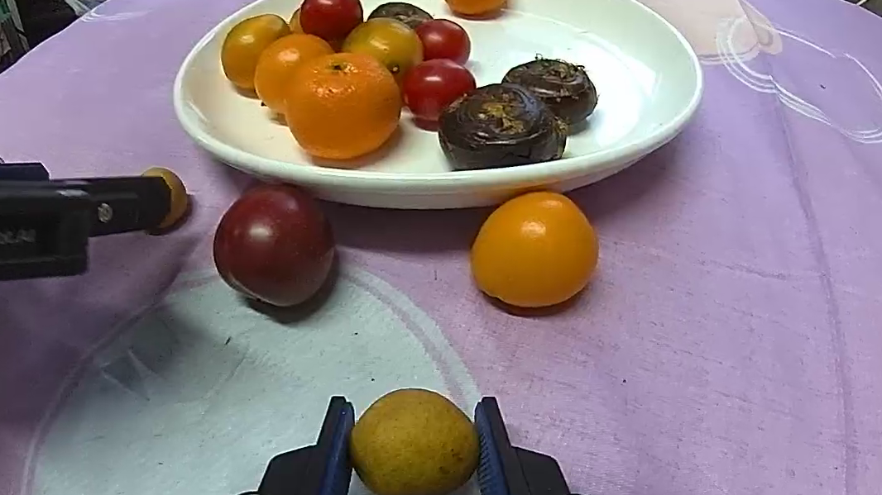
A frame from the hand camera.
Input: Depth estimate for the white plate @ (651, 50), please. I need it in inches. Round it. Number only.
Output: 9
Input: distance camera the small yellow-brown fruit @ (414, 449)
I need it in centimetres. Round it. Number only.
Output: 10
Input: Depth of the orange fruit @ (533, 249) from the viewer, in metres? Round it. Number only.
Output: 0.14
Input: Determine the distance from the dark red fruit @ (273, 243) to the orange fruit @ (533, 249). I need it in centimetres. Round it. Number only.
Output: 7
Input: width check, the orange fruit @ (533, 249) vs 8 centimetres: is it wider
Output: no
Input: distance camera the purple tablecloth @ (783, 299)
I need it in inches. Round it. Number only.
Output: 6
